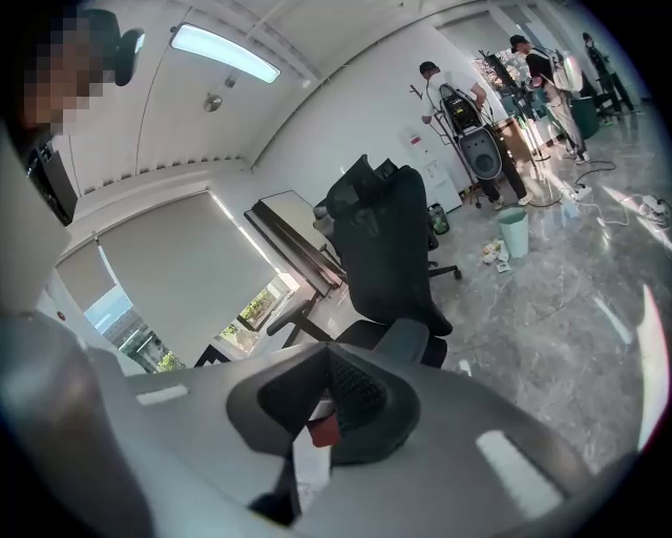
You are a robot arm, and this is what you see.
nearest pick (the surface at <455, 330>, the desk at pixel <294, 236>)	the surface at <455, 330>
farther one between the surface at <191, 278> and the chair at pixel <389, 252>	the surface at <191, 278>
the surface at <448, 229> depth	1.64 m
